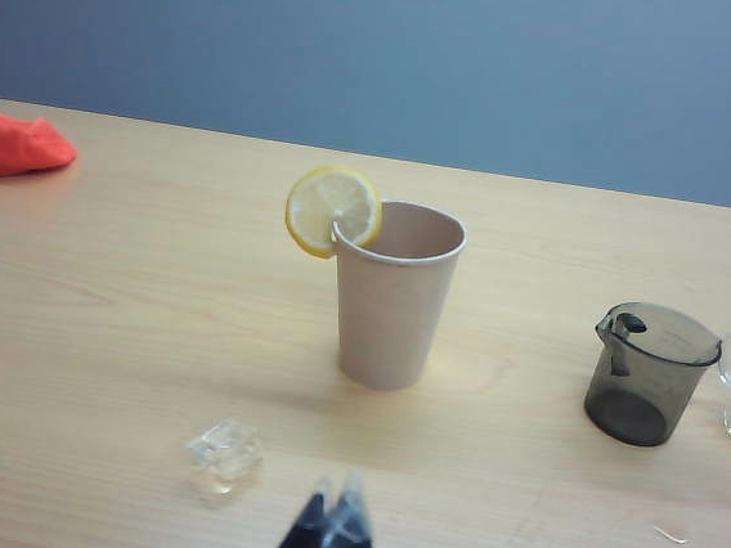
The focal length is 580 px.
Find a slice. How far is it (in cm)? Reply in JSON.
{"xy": [333, 210], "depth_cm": 31.5}
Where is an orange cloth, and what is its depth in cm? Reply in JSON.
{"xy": [14, 143], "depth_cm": 51.8}
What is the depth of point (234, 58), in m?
0.675
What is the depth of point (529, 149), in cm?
68.5
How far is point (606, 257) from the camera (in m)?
0.532
